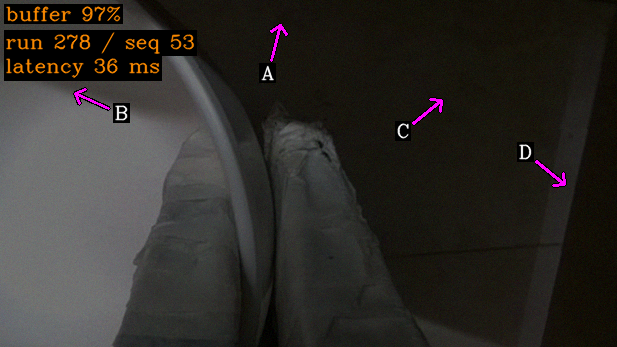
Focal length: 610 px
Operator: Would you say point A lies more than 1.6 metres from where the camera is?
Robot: no
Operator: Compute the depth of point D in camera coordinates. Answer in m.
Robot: 0.652 metres
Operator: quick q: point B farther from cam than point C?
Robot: no
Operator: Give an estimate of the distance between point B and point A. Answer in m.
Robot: 0.557 metres
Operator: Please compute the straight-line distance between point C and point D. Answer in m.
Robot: 0.142 metres
